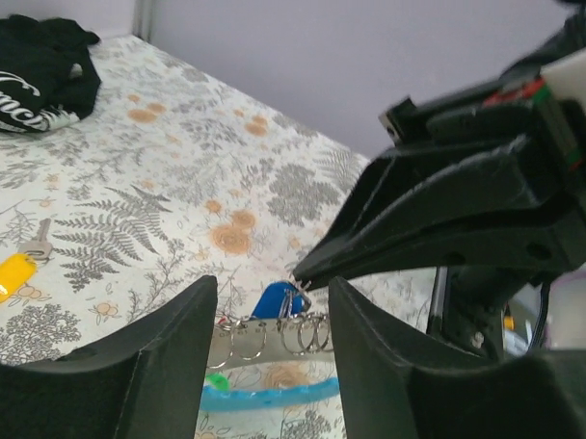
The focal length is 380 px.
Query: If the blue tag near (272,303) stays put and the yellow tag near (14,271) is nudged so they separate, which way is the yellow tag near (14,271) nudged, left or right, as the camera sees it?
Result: left
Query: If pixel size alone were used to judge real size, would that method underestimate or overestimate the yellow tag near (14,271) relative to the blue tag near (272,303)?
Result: underestimate
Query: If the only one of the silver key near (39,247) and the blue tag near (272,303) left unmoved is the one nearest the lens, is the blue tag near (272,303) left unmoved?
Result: yes
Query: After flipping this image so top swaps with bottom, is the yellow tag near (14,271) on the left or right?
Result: left
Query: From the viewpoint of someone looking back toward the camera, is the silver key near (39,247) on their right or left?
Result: right
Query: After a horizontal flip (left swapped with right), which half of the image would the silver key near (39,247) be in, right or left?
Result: right
